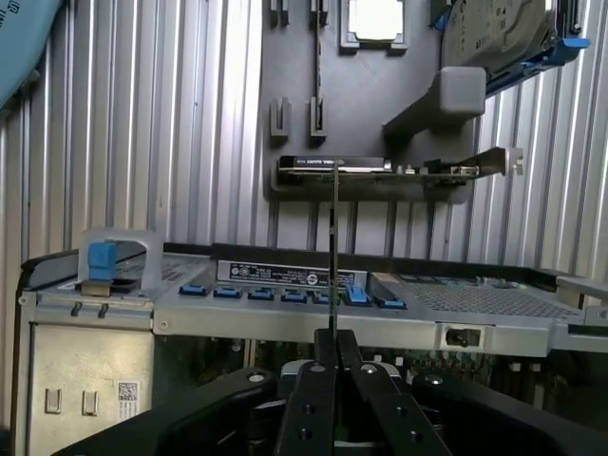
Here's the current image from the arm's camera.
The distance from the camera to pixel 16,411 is 0.203m.
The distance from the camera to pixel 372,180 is 0.322m.
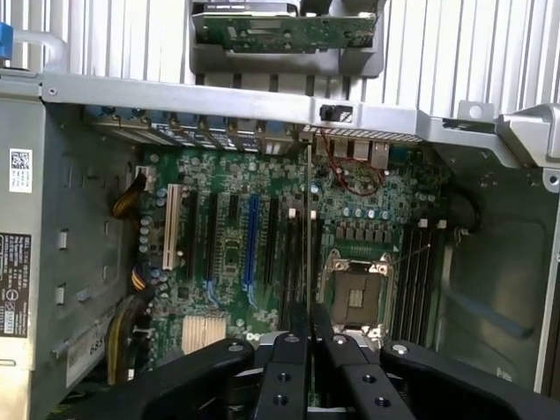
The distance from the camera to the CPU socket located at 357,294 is 0.370m.
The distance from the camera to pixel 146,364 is 0.360m.
